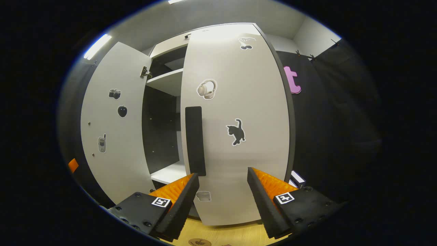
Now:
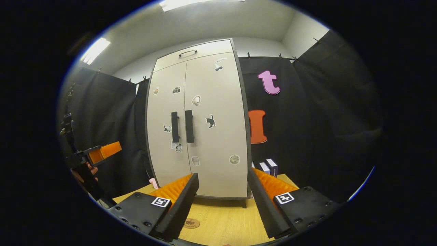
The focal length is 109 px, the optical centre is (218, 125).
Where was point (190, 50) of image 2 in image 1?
[200, 31]
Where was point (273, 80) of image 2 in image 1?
[294, 77]
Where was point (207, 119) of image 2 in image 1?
[230, 128]
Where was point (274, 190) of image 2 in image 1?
on the gripper
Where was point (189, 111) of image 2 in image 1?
[197, 109]
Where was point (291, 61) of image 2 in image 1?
[309, 59]
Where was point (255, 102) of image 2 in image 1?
hidden
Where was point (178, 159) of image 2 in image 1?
hidden
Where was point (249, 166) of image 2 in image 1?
hidden
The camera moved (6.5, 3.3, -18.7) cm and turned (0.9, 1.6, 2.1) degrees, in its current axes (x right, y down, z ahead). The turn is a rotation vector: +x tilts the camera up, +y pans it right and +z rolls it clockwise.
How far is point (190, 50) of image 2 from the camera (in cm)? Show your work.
Match in image 1: (200, 31)
Lens distortion: too large to triangulate
Estimated depth: about 49.9 cm
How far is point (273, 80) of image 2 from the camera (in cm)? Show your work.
Match in image 1: (294, 77)
Lens distortion: too large to triangulate
Estimated depth: about 88.6 cm
